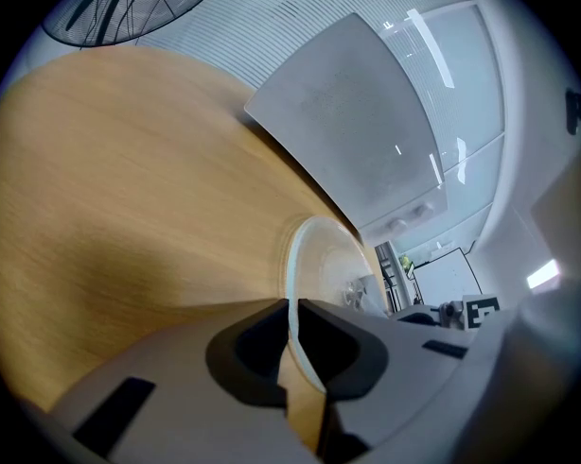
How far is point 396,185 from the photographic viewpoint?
248mm

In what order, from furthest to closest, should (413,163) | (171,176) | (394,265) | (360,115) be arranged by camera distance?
(394,265) > (413,163) > (360,115) > (171,176)

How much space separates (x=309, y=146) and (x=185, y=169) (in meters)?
0.198

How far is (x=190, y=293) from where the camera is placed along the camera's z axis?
0.072 metres

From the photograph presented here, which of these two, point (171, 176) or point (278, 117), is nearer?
point (171, 176)

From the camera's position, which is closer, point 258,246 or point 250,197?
point 258,246

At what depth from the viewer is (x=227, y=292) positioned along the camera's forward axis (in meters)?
0.089

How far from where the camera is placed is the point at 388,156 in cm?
21.4

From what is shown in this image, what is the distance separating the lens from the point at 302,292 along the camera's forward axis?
13.9 cm

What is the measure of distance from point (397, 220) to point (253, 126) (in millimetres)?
382

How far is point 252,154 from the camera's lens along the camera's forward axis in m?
0.187

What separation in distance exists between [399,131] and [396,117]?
0.026 m

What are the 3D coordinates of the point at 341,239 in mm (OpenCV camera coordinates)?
(82, 12, 224)

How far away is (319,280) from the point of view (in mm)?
155

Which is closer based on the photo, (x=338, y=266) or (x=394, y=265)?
(x=338, y=266)

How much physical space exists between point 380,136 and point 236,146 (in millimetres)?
233

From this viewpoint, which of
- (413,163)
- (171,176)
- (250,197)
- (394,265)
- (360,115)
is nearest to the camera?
(171,176)

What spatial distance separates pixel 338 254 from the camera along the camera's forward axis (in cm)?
20.2

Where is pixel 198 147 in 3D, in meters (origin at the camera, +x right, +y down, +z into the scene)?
(-0.096, -0.088, 0.121)

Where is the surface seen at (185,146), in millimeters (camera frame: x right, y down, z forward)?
(-103, -84, 110)

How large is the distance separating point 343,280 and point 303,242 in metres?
0.082

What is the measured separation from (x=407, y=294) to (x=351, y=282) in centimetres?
119.3

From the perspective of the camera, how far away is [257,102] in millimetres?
179
